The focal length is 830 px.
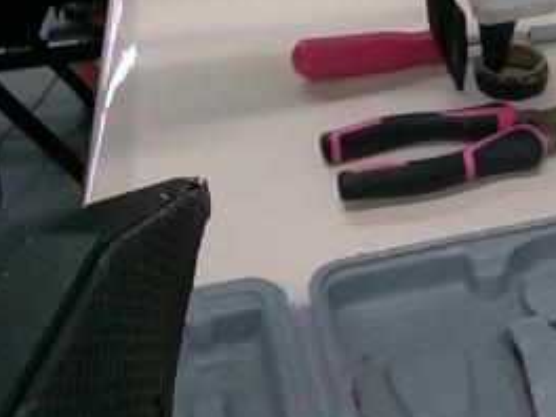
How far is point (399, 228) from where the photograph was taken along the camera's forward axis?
0.350 m

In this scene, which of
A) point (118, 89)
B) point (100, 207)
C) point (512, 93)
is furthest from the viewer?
point (118, 89)

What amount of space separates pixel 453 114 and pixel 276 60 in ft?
0.452

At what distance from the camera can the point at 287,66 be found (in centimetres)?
47.3

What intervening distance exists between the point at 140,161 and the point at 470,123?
6.29 inches

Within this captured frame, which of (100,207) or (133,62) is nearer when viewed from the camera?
(100,207)

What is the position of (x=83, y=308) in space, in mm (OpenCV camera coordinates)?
(-15, 8, 72)

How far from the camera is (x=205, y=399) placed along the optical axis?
286mm

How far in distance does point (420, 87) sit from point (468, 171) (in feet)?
0.324

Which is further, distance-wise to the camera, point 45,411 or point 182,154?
point 182,154

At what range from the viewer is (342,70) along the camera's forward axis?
442 millimetres

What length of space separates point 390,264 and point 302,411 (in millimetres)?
64

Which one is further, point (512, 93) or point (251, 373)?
point (512, 93)

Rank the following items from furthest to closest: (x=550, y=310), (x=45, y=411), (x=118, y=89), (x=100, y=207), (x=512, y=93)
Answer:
(x=118, y=89) > (x=512, y=93) > (x=550, y=310) > (x=100, y=207) > (x=45, y=411)

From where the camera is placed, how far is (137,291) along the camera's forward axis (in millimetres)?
84

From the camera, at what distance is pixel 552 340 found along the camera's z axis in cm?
26.9

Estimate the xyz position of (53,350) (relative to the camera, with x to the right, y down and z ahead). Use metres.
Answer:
(-0.017, 0.011, 0.069)

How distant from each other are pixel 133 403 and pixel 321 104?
14.32 inches

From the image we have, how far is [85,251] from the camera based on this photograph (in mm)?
78

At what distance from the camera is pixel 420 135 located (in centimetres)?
38.2

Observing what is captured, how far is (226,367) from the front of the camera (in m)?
0.294

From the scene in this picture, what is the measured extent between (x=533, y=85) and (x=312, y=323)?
0.192m

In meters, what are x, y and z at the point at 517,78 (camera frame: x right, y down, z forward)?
(0.120, -0.065, 0.401)
